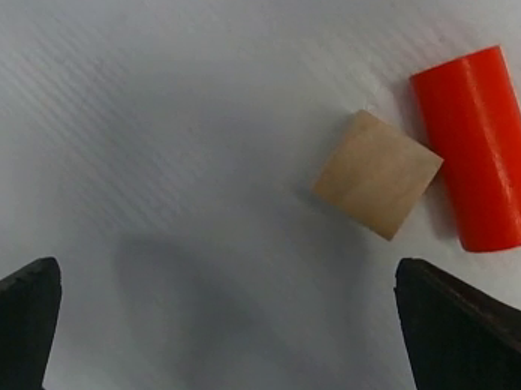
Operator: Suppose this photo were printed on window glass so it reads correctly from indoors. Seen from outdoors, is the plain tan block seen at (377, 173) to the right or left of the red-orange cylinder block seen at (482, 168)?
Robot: Right
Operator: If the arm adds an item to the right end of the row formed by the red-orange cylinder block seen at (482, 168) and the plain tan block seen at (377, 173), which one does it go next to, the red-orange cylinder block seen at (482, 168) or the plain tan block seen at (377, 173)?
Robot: The red-orange cylinder block
